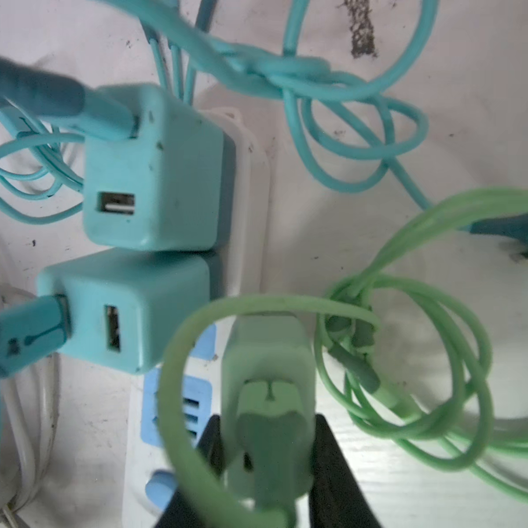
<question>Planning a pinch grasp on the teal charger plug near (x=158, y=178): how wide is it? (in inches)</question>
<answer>2.0</answer>
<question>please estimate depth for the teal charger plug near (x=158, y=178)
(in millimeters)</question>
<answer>77</answer>
